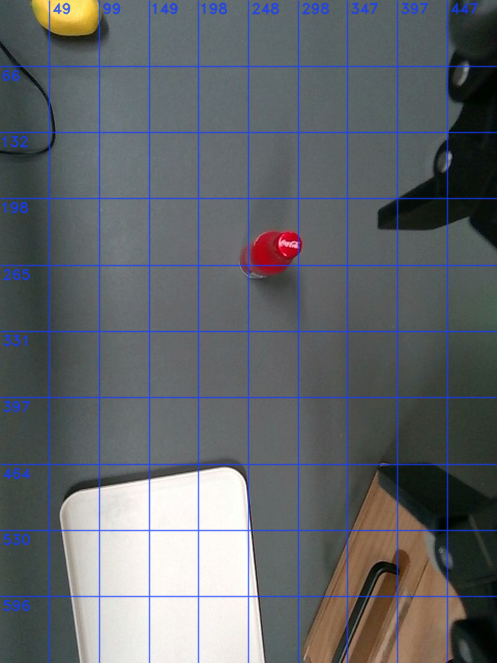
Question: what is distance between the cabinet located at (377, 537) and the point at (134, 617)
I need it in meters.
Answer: 0.383 meters.

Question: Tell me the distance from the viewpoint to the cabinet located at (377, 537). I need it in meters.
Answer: 0.577 meters.

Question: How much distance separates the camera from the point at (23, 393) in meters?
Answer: 0.554 meters.

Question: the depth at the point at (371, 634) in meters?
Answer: 0.503 meters.

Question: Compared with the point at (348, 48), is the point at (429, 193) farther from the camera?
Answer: No.

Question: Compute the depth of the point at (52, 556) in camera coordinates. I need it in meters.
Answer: 0.569 meters.

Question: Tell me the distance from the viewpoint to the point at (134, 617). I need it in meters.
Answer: 0.592 meters.

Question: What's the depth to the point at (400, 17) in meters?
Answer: 0.614 meters.

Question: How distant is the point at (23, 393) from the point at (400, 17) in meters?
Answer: 0.798 meters.

